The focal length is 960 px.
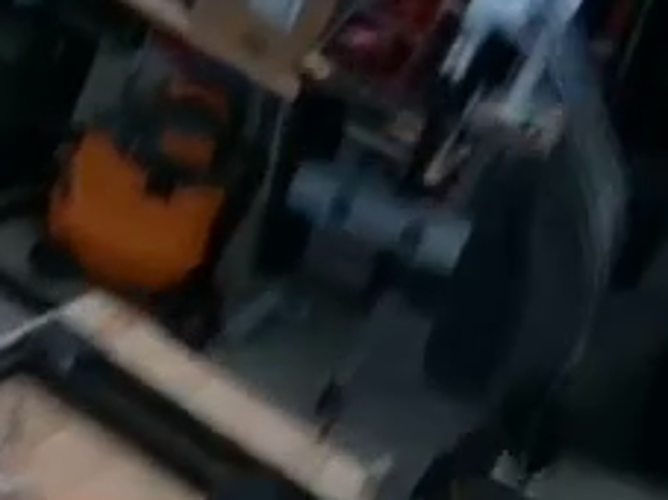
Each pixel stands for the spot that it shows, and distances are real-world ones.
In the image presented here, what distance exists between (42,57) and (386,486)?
7.978 ft

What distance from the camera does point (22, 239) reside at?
288.5cm

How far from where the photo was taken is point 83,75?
3.197 metres

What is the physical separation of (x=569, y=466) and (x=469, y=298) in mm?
52

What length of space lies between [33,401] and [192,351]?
81.48 inches

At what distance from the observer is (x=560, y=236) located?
0.210 meters

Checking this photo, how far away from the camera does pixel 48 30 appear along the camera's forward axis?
3.020 m

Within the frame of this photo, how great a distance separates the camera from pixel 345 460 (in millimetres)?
890

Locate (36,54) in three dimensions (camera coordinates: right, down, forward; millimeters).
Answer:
(-902, -587, 2922)

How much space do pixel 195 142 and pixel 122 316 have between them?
6.266 feet

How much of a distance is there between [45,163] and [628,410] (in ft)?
10.218

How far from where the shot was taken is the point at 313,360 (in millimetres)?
3125

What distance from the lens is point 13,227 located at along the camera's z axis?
2931 mm

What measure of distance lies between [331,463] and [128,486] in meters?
0.228

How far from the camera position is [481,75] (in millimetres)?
2661

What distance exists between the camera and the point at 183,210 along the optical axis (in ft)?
9.198

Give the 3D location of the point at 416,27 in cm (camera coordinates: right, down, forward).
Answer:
(31.2, -84.6, 381.2)

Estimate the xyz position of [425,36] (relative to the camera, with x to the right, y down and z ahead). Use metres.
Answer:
(0.345, -0.809, 3.799)
